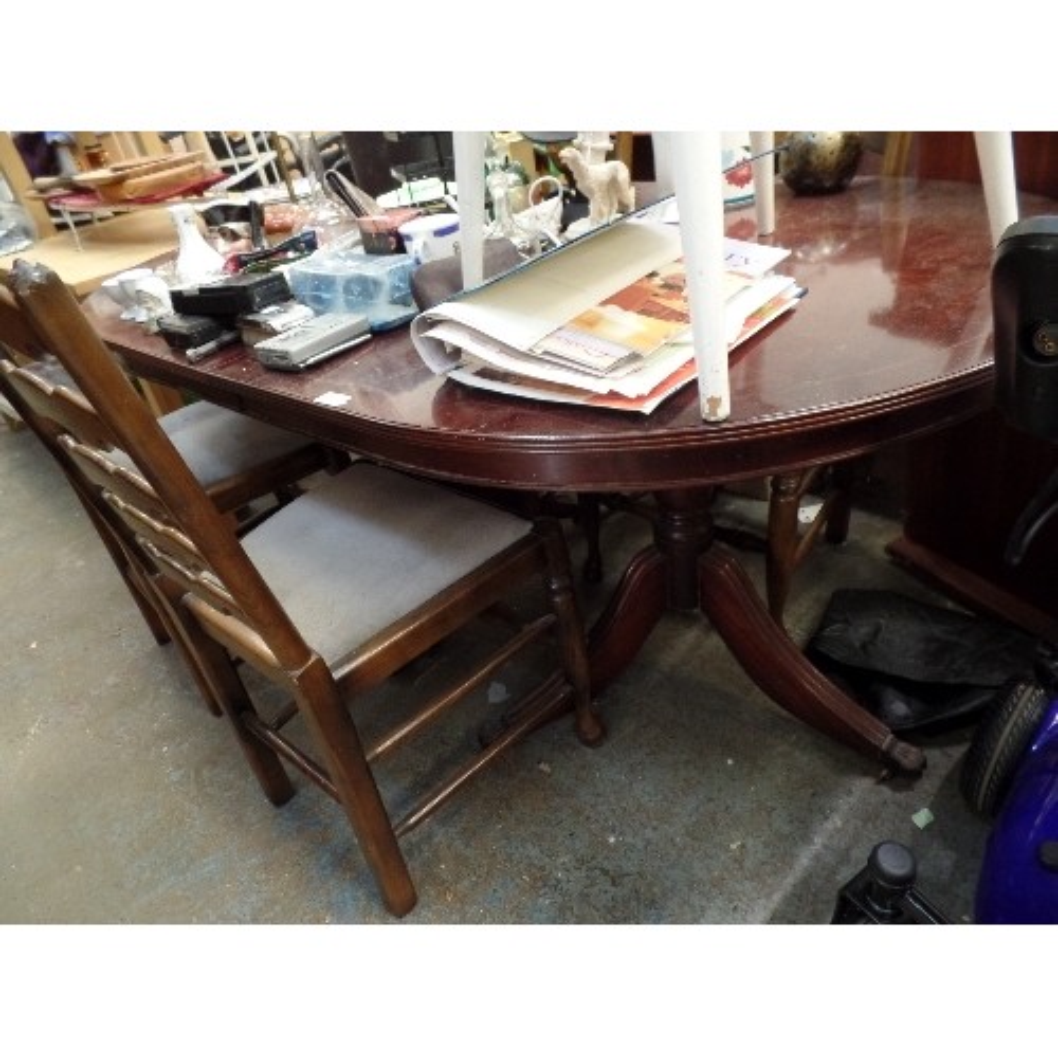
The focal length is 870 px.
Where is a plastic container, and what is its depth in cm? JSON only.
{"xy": [356, 284], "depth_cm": 122.8}
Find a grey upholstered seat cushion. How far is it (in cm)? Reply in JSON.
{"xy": [371, 551], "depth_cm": 120.5}
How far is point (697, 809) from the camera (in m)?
1.350
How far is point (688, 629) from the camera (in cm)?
168.8
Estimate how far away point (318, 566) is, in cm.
119.7
